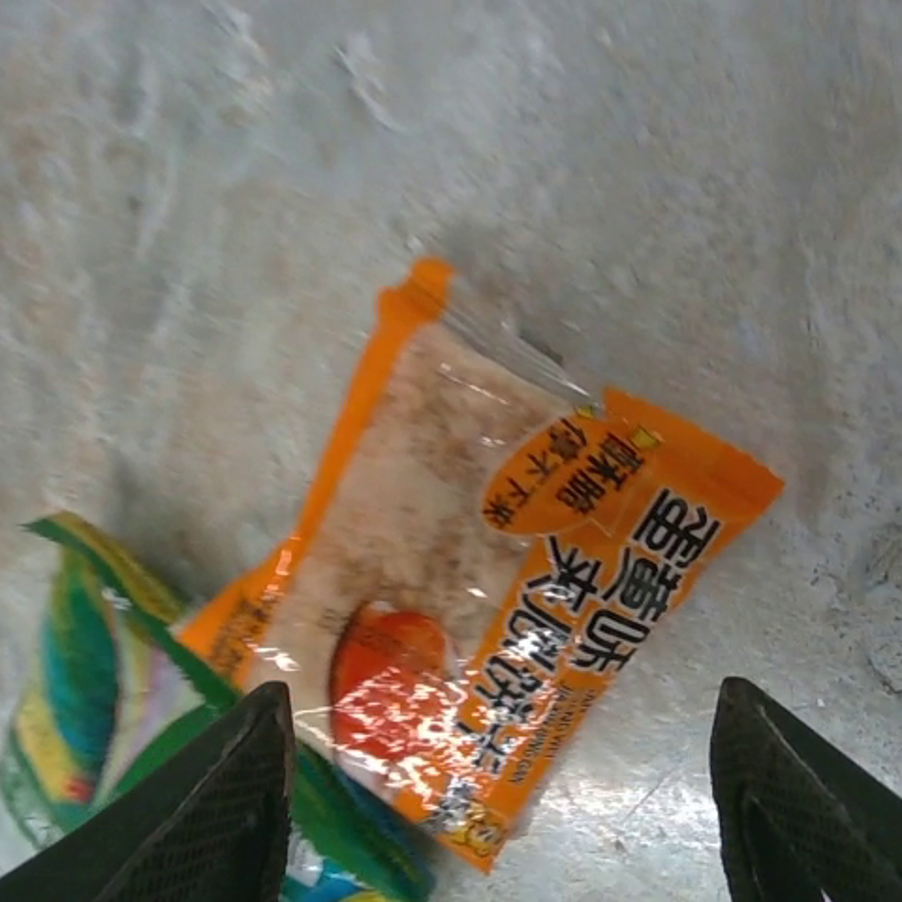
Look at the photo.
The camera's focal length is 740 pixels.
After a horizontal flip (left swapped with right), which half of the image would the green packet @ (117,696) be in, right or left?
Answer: Right
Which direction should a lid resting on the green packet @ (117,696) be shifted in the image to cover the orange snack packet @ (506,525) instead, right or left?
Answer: Right
